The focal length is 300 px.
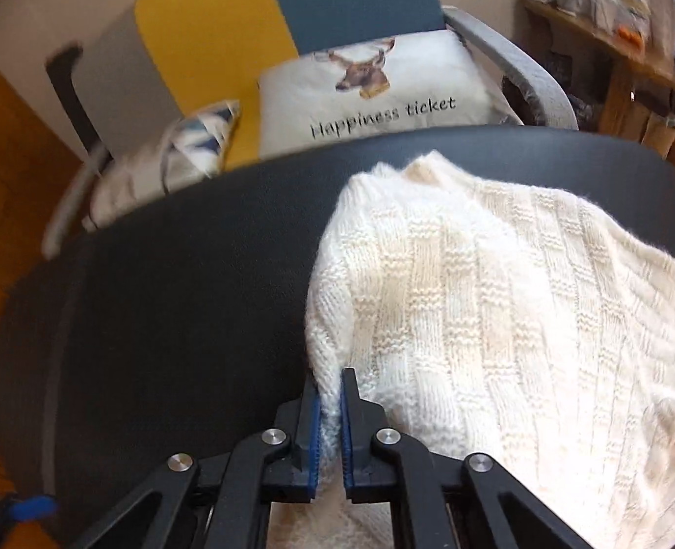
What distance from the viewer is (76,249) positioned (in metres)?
0.389

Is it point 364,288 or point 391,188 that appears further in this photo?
point 391,188

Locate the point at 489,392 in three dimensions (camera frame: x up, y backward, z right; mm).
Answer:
(-48, -107, 64)

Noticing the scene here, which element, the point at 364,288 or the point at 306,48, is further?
the point at 306,48

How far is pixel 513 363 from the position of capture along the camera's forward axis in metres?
0.118

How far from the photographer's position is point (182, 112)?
715 millimetres

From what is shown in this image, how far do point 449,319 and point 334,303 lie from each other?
5.2 cm

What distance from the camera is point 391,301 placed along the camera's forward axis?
0.437 feet

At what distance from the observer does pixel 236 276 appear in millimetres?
250

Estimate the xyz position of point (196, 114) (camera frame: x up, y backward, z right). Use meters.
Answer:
(0.431, -0.658, -0.368)

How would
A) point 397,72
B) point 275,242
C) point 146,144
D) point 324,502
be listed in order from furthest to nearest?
point 146,144
point 397,72
point 275,242
point 324,502

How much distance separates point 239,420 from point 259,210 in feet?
0.622

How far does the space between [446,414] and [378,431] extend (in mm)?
38

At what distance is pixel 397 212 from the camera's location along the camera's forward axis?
0.526 ft

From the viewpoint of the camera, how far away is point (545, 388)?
111mm

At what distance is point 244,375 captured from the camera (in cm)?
20.5

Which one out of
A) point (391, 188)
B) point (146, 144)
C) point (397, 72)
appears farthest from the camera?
point (146, 144)

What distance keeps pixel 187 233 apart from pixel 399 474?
0.311m

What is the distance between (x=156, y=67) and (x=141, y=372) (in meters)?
0.832

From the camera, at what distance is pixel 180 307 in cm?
25.2

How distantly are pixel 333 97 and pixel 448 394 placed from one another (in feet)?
1.844

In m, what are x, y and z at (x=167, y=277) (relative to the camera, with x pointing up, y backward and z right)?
(-0.001, -0.275, -0.174)

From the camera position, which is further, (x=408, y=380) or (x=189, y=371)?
(x=189, y=371)
